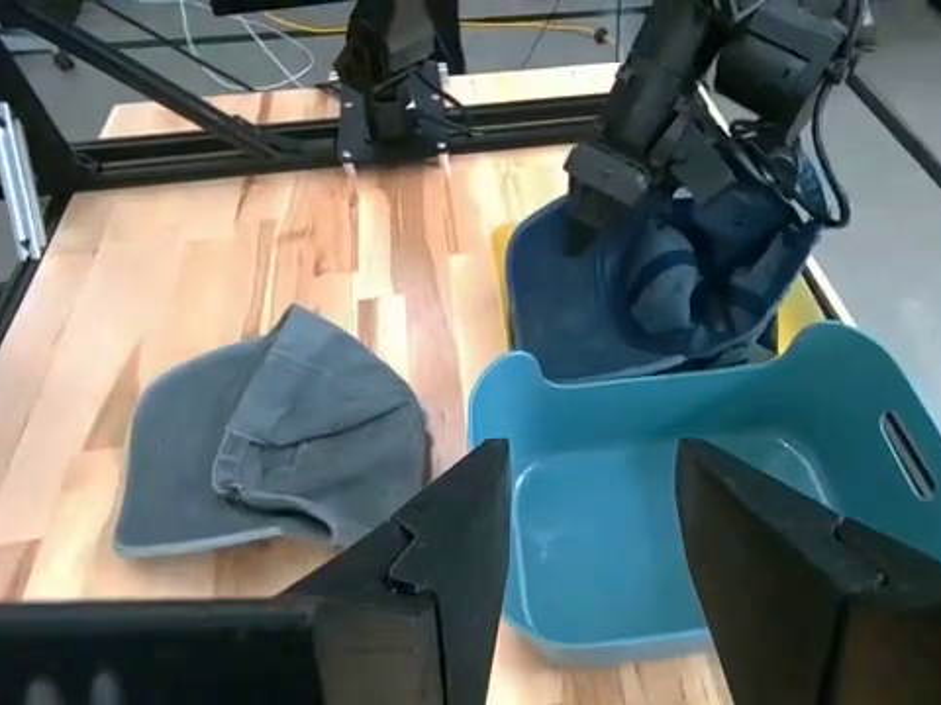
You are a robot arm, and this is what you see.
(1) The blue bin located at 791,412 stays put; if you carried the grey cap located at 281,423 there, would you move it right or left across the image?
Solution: right
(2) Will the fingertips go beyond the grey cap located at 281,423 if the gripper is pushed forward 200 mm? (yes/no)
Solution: no
